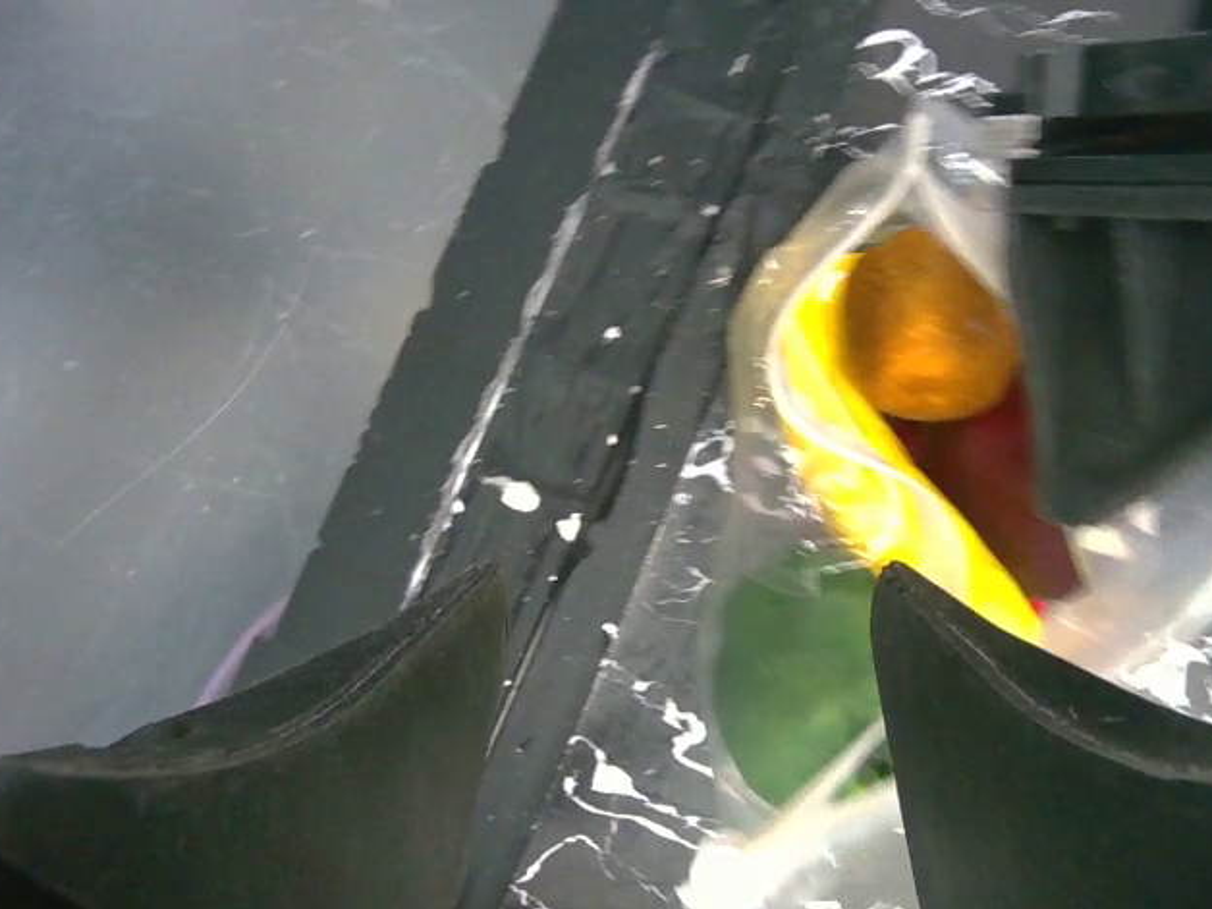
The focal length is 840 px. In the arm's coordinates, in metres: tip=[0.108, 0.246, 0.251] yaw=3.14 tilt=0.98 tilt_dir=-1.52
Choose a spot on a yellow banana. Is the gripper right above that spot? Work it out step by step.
Yellow banana: at (861, 481)
Going straight down, the gripper lands at: (730, 564)
Gap right in the image ≈ 0.041 m
Gap up in the image ≈ 0.024 m
Image right, in the arm's axes = (cos(yaw), sin(yaw)) = (cos(3.14), sin(3.14)) = (-1.000, 0.002)
Image up, in the arm's axes = (-sin(yaw), cos(yaw)) = (-0.002, -1.000)
Move = gap right × image right + gap up × image up = 0.041 × (-1.000, 0.002) + 0.024 × (-0.002, -1.000) = (-0.041, -0.024) m
Goal = tip + move = (0.108, 0.246) + (-0.041, -0.024) = (0.067, 0.222) m
Distance to move = √((-0.041)² + (-0.024)²) = 0.048 m
Lined up (within 0.02 m)? 0.048 ≥ 0.02, so no
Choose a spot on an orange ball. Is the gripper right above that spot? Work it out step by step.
Orange ball: at (921, 329)
Going straight down, the gripper lands at: (730, 564)
Gap right in the image ≈ 0.060 m
Gap up in the image ≈ 0.067 m
Image right, in the arm's axes = (cos(yaw), sin(yaw)) = (cos(3.14), sin(3.14)) = (-1.000, 0.002)
Image up, in the arm's axes = (-sin(yaw), cos(yaw)) = (-0.002, -1.000)
Move = gap right × image right + gap up × image up = 0.060 × (-1.000, 0.002) + 0.067 × (-0.002, -1.000) = (-0.060, -0.067) m
Goal = tip + move = (0.108, 0.246) + (-0.060, -0.067) = (0.048, 0.179) m
Distance to move = √((-0.060)² + (-0.067)²) = 0.090 m
Lined up (within 0.02 m)? 0.090 ≥ 0.02, so no
